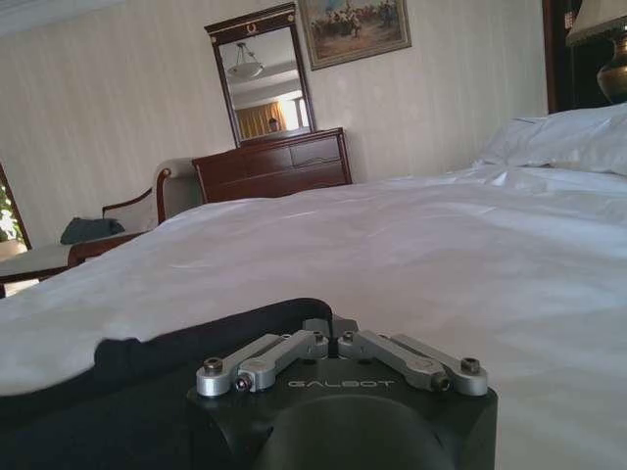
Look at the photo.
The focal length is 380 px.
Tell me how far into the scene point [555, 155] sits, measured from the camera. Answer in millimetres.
803 mm.
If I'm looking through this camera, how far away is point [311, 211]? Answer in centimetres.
81.7 cm.
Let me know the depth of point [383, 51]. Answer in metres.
2.930 m.
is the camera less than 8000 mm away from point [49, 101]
Yes.
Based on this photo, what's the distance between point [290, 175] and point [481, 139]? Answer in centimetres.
152.8 cm.
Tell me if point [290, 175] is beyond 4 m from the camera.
No.
